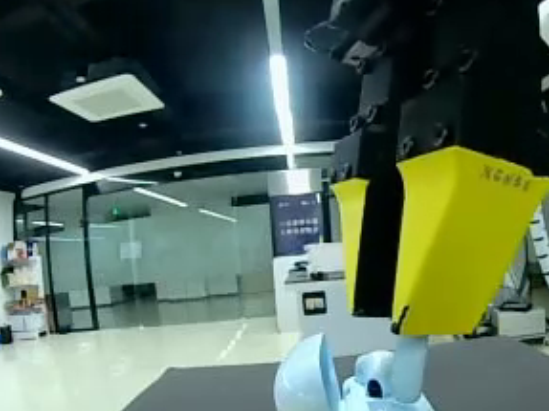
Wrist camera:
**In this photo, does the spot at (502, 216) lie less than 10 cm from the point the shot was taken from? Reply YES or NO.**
YES.

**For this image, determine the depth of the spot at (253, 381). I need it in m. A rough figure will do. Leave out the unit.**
0.61

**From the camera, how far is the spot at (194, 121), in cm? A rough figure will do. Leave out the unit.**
463

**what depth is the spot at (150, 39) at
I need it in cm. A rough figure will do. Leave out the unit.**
297

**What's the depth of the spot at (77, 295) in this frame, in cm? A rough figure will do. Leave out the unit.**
523

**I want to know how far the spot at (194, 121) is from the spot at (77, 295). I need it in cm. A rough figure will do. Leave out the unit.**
290

